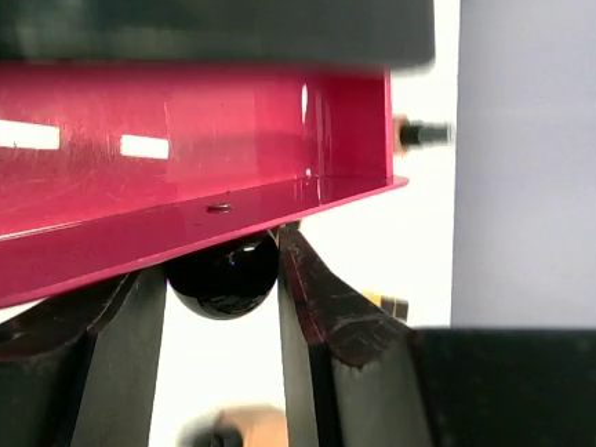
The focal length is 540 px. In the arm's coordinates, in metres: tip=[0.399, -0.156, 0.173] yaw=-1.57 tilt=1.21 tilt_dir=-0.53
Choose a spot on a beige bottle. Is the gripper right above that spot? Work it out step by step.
Beige bottle: pixel (247, 436)
Where the gripper would land: (222, 240)
Error right in the image ≈ 0.180 m
Error up in the image ≈ -0.143 m
Image right, in the arm's axes = (cos(yaw), sin(yaw)) = (cos(-1.57), sin(-1.57)) = (0.001, -1.000)
Image up, in the arm's axes = (-sin(yaw), cos(yaw)) = (1.000, 0.001)
Move = error right × image right + error up × image up = 0.180 × (0.001, -1.000) + (-0.143) × (1.000, 0.001) = (-0.143, -0.180) m
Goal = tip + move = (0.399, -0.156) + (-0.143, -0.180) = (0.256, -0.336) m
Length of the move = √((-0.143)² + (-0.180)²) = 0.230 m
Lined up (within 0.02 m)? 0.230 ≥ 0.02, so no
